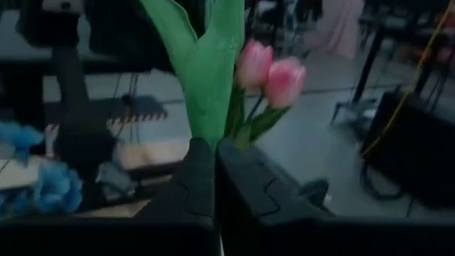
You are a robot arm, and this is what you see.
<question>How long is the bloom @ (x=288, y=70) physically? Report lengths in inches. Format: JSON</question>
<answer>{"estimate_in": 1.9}</answer>
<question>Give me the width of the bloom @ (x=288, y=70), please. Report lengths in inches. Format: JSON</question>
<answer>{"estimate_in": 1.3}</answer>
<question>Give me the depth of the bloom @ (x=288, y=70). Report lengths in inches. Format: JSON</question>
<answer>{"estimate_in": 11.5}</answer>
